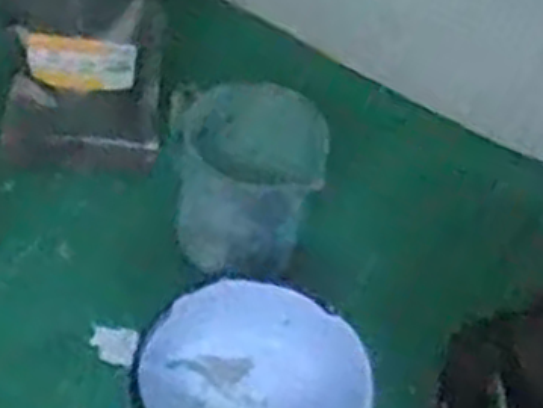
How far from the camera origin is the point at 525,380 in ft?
1.823

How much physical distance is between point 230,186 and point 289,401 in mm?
147

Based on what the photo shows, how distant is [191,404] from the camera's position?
601mm

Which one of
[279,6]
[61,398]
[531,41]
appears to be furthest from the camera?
[279,6]

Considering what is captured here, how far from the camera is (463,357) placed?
0.588 meters

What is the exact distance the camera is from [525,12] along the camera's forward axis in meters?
0.801

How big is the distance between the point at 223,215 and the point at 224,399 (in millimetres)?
126

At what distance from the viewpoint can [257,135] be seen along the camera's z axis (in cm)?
73.3

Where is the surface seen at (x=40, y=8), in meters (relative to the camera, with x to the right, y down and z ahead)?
(-0.158, -0.133, 0.728)

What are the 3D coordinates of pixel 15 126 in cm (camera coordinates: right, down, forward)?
(-18.7, -5.7, 78.3)

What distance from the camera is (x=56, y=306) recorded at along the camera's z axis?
72.1 cm

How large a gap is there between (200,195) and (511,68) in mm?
292

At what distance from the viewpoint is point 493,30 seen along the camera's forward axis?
83.0 cm

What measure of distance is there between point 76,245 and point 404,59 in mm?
322

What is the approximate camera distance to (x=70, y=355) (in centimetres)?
69.5

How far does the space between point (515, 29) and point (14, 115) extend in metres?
0.380

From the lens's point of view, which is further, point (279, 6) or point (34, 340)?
point (279, 6)

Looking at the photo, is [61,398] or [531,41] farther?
[531,41]

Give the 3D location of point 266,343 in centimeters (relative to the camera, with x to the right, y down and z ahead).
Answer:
(-0.3, 8.0, 62.2)

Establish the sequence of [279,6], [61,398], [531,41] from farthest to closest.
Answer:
[279,6], [531,41], [61,398]

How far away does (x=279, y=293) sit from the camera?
623mm

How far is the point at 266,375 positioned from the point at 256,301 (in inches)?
1.67
